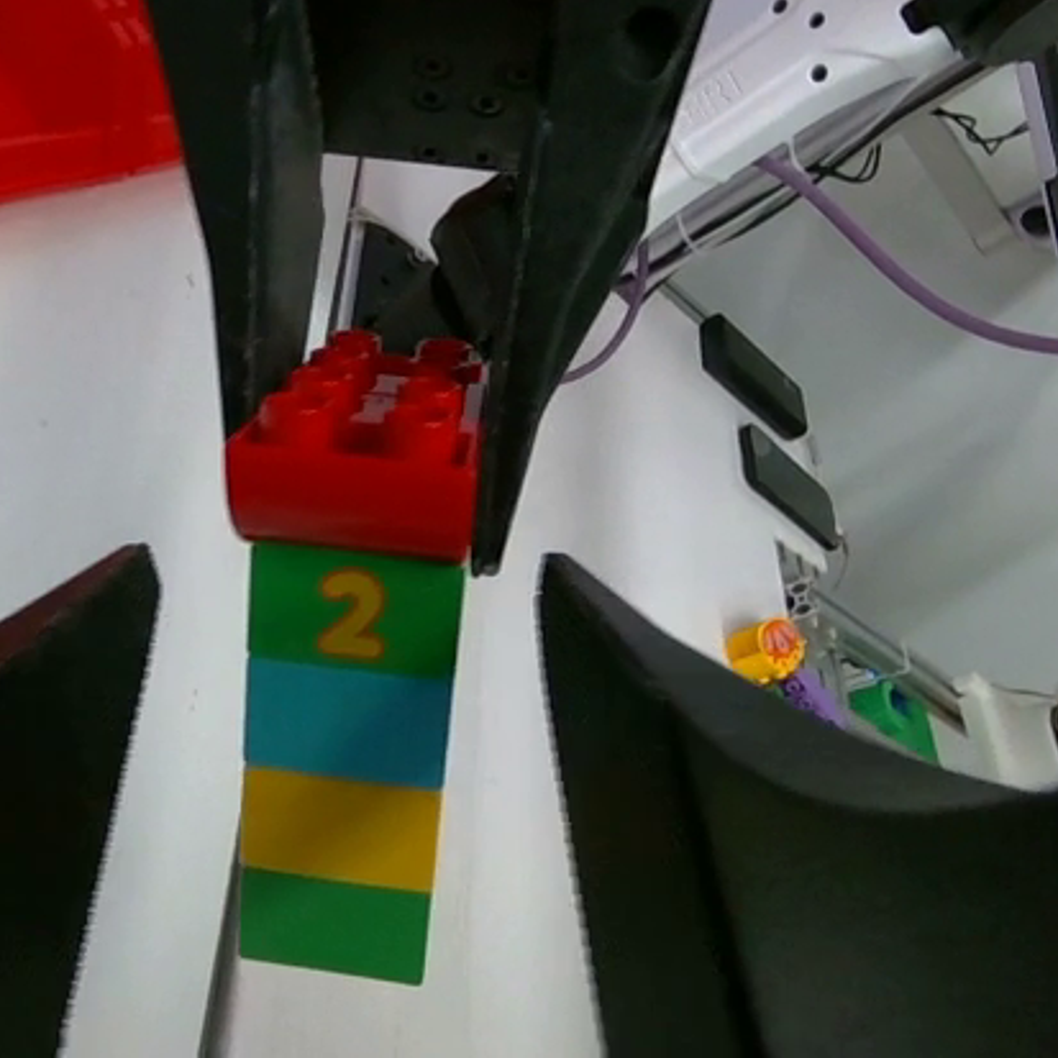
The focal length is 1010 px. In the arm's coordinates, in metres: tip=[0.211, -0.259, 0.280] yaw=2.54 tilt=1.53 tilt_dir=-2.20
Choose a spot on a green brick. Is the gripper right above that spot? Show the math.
Green brick: at (308, 923)
Going straight down, the gripper lands at: (341, 568)
Offset right in the image ~ 0.028 m, after correcting for the viewing angle (in raw pixels, the point is left of the landing spot)
Offset up in the image ~ -0.039 m
Image right, in the arm's axes = (cos(yaw), sin(yaw)) = (cos(2.54), sin(2.54)) = (-0.824, 0.566)
Image up, in the arm's axes = (-sin(yaw), cos(yaw)) = (-0.566, -0.824)
Move = offset right * image right + offset up * image up = 0.028 * (-0.824, 0.566) + (-0.039) * (-0.566, -0.824) = (-0.001, 0.048) m
Goal = tip + move = (0.211, -0.259) + (-0.001, 0.048) = (0.210, -0.211) m
Distance to move = sqrt((-0.001)**2 + 0.048**2) = 0.048 m
Lined up (within 0.02 m)? 0.048 >= 0.02, so no
